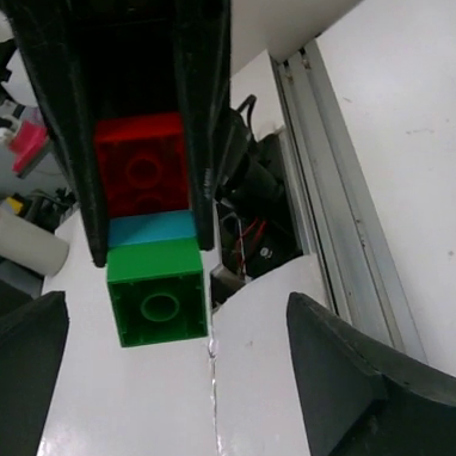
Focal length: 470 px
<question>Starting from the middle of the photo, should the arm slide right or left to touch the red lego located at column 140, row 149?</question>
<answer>left</answer>
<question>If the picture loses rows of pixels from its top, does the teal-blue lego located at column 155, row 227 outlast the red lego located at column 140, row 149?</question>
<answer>yes</answer>
